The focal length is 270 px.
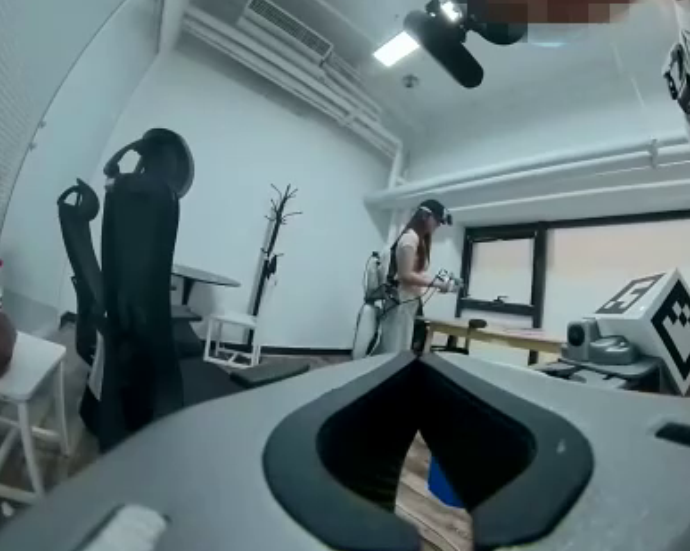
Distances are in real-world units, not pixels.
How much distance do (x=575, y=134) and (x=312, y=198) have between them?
2916 mm

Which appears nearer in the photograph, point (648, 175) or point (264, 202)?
point (648, 175)

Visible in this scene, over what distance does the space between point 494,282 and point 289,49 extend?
326.2cm

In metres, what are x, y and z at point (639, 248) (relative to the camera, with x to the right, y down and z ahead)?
(2.462, -0.088, 1.457)

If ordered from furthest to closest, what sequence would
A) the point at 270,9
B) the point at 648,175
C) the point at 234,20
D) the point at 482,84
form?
the point at 482,84
the point at 234,20
the point at 270,9
the point at 648,175

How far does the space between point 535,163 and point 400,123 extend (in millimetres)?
2265

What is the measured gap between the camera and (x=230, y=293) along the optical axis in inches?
107.28

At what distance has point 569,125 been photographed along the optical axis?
1.743 m

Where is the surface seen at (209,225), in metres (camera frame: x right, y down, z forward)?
(-1.293, -0.424, 2.545)

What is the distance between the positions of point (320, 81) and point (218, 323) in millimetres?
2656

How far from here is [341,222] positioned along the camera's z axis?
11.039 ft

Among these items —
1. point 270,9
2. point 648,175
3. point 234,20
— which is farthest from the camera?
point 234,20

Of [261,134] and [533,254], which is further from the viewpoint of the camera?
[261,134]

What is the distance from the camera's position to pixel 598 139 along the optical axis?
1524mm

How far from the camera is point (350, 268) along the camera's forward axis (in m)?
3.469

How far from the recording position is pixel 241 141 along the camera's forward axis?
260.1 centimetres

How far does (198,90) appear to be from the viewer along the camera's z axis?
2.276 m

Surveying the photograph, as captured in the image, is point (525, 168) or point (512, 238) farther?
point (512, 238)

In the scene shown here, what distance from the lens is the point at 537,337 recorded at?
1362 mm

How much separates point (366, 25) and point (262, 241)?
8.212 ft

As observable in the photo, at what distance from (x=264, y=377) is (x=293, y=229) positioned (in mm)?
2456

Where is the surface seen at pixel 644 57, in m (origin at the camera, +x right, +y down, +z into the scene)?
(2.750, -1.980, 0.988)

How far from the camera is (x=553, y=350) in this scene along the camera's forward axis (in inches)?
49.23
